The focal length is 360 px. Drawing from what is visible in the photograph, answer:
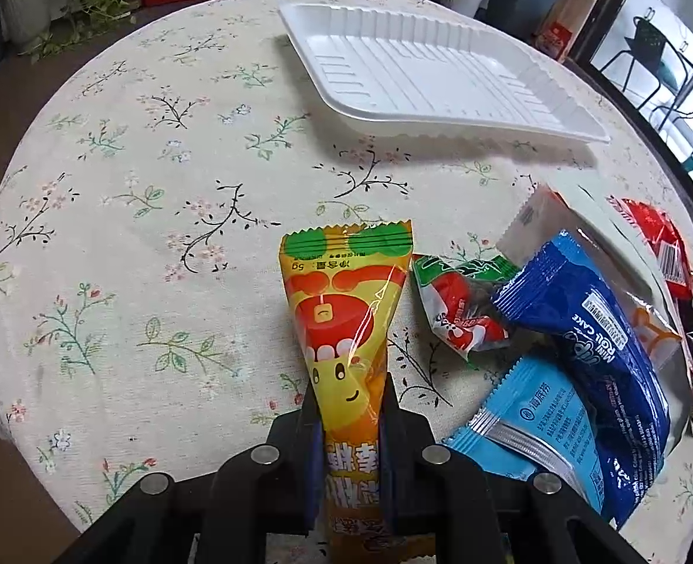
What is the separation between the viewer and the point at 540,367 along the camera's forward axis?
0.454 ft

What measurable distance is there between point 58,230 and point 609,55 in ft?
11.205

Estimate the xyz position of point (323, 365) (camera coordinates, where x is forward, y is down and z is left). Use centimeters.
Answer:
(9.5, 2.2, 0.6)

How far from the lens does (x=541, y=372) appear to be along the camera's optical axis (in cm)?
13.6

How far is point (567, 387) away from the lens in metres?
0.130

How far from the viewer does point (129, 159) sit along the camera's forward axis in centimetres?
19.6

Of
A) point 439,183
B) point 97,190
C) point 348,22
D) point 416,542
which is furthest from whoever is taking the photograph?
point 348,22

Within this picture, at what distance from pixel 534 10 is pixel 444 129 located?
8.549ft

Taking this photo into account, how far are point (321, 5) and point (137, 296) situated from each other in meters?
0.334

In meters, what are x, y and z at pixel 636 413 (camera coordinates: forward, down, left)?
(0.110, 0.055, -0.124)

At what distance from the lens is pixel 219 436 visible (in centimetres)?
13.2

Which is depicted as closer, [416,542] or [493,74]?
[416,542]

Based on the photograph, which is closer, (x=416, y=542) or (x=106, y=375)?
(x=416, y=542)

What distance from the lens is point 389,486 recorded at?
0.068 meters

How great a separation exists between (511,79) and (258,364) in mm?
420

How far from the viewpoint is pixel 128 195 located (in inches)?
7.19

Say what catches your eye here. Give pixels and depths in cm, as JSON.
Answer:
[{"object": "white ribbed tray", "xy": [437, 74], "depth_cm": 31.2}, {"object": "cream tablecloth", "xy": [138, 162], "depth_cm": 19.6}]

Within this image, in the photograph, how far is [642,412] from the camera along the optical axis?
0.109 m
